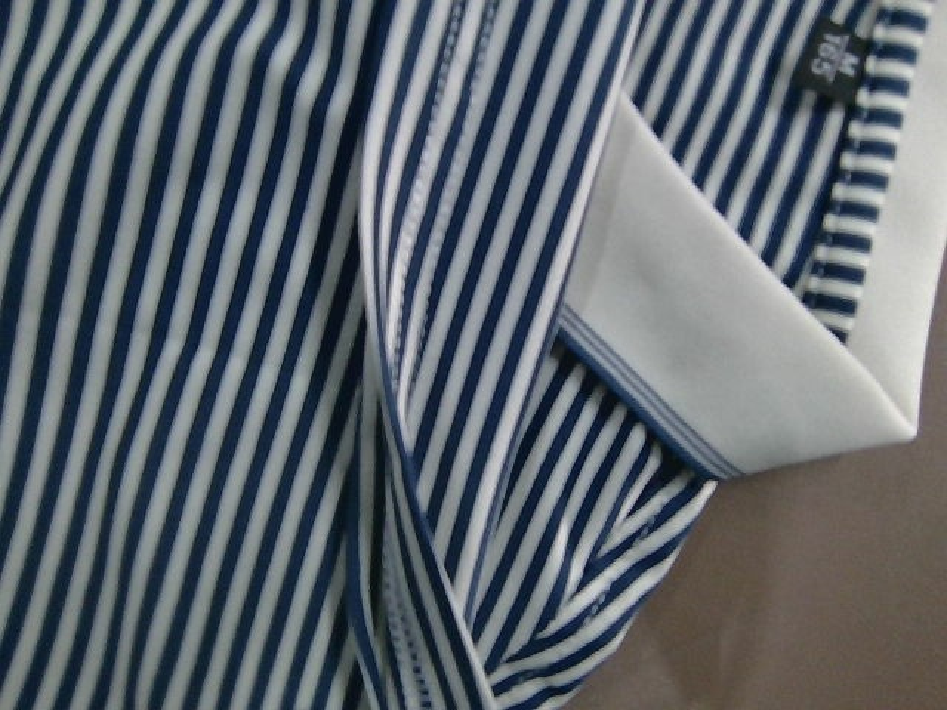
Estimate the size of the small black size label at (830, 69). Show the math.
Physical size: about 1.5 cm
Edge pixels: (821, 94), (846, 28)
Size in the image = sqrt((846 - 821)^2 + (94 - 28)^2) = 71 px
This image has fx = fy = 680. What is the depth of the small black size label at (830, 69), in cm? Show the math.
Depth = focal length * physical size / size in the image = 680 * 1.5 / 71 = 14.4 cm
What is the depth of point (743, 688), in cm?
16.2
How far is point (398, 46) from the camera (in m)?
0.124
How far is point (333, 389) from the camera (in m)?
0.138
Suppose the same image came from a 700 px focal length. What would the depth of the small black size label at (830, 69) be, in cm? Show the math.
Depth = focal length * physical size / size in the image = 700 * 1.5 / 71 = 14.8 cm
